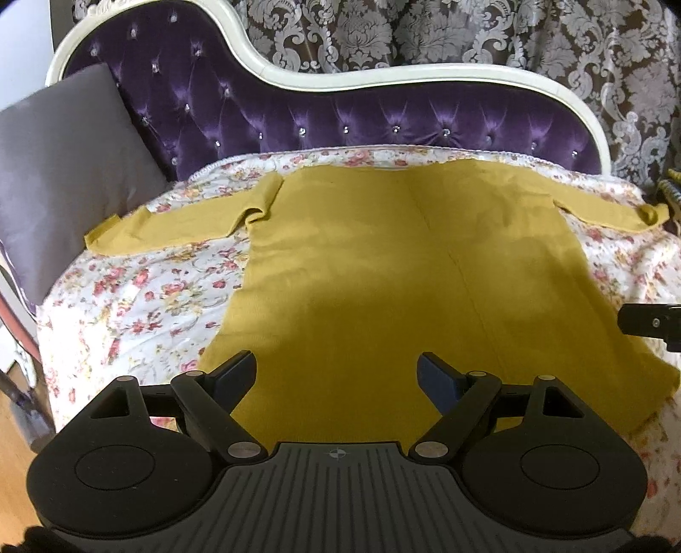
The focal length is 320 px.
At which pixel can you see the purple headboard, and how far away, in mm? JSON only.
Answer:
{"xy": [383, 119], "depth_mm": 534}

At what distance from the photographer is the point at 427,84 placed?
489mm

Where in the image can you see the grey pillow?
(59, 169)

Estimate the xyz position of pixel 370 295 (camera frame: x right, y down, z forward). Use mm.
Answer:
(28, 10, 262)

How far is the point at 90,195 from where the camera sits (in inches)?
15.17

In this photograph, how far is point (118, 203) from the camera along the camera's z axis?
43.6 centimetres

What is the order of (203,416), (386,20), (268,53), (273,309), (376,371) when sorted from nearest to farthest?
(203,416) → (376,371) → (273,309) → (386,20) → (268,53)

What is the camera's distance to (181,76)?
1.643 feet

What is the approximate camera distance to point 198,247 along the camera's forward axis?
359 millimetres

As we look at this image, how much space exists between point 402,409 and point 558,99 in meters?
0.641

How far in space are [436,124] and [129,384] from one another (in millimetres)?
594

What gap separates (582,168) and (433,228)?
451 millimetres

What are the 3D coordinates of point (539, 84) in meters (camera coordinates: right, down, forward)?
(0.391, -0.383, 0.427)

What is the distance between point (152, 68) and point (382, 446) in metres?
0.745

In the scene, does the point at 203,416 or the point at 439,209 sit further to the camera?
the point at 439,209

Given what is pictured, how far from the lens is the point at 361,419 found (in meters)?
0.178

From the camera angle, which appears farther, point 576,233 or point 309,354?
point 576,233

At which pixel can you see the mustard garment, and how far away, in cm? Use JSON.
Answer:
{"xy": [408, 289], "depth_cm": 26.2}

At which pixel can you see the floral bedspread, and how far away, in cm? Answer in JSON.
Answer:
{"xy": [141, 293], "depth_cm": 28.3}

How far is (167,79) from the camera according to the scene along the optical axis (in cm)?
49.3

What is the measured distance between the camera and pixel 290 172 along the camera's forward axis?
0.494 m
